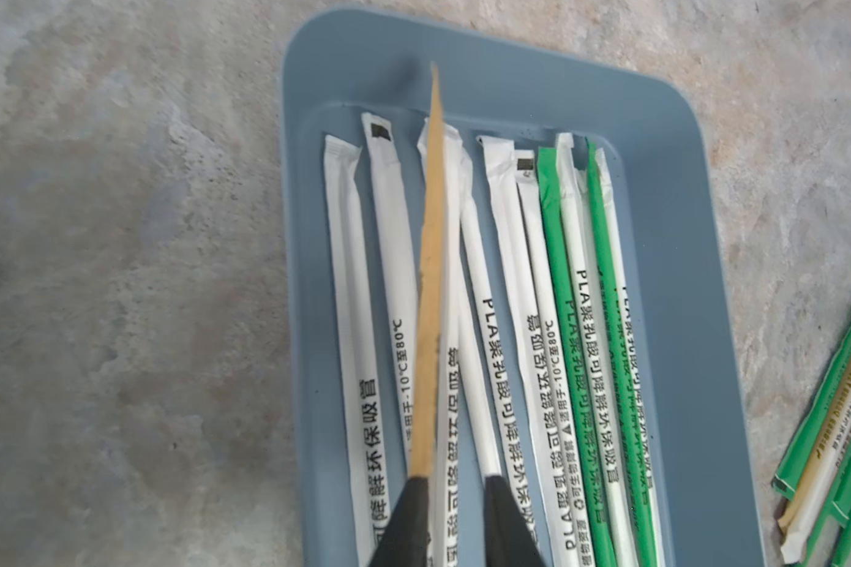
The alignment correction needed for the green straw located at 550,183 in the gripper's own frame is 4.0 cm right and 3.2 cm up.
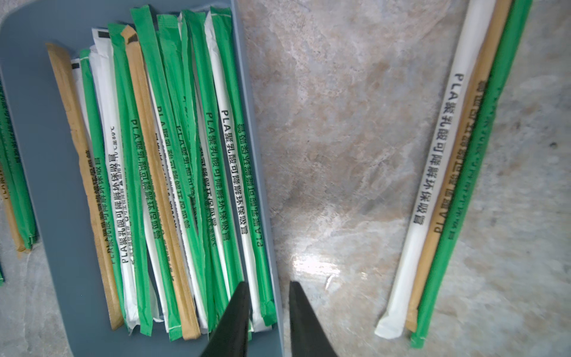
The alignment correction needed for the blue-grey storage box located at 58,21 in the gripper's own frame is 16.7 cm left and 12.0 cm up.
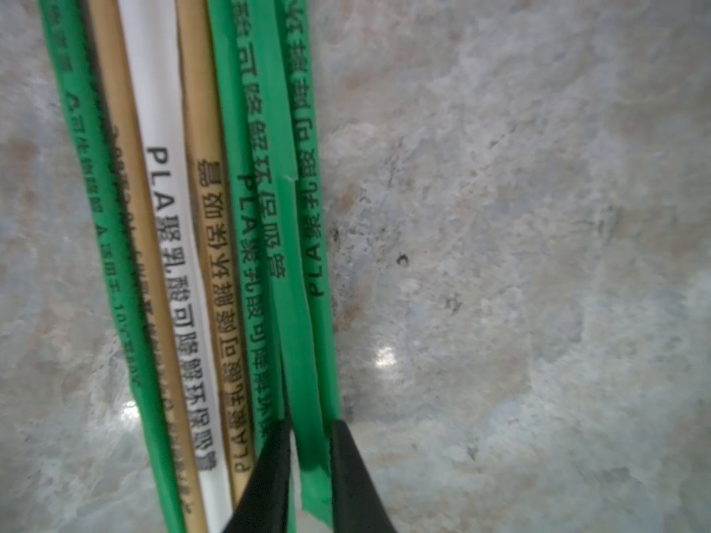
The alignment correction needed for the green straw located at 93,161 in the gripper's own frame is 5.7 cm left and 7.6 cm up.
